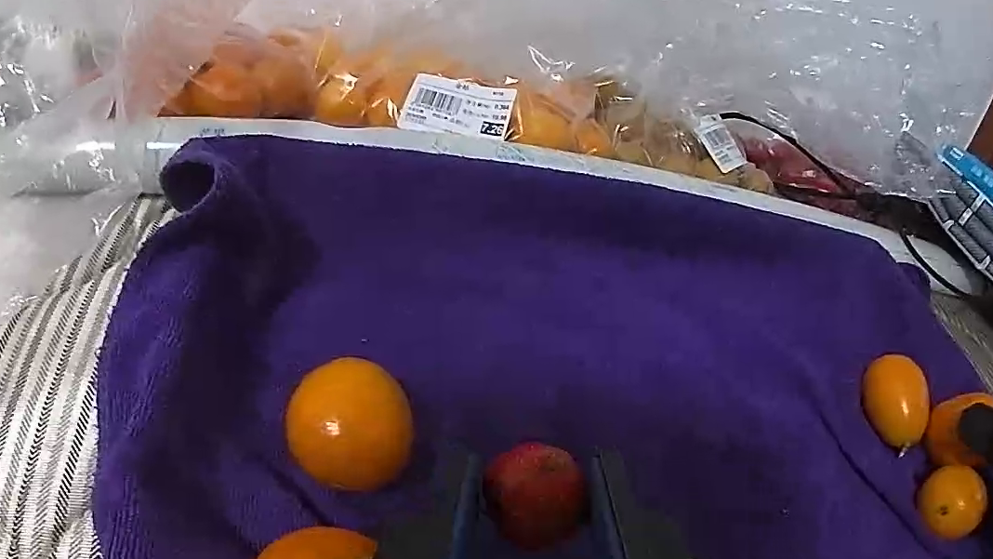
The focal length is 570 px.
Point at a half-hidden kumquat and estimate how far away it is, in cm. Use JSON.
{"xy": [950, 427], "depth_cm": 18.9}
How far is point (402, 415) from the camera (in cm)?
14.0
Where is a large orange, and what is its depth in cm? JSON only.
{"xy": [350, 422], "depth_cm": 13.0}
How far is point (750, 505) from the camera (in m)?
0.172
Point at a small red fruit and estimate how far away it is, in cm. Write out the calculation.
Location: (536, 492)
Opposite edges: (514, 446), (559, 540)
Size in the image = √((559 − 514)² + (540 − 446)²) = 104 px
True size ≈ 2.2 cm
Distance = focal length × true size ÷ size in the image = 570 × 2.2 ÷ 104 = 12.1 cm
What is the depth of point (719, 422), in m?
0.195
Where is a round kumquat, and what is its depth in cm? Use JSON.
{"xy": [952, 501], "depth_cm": 16.7}
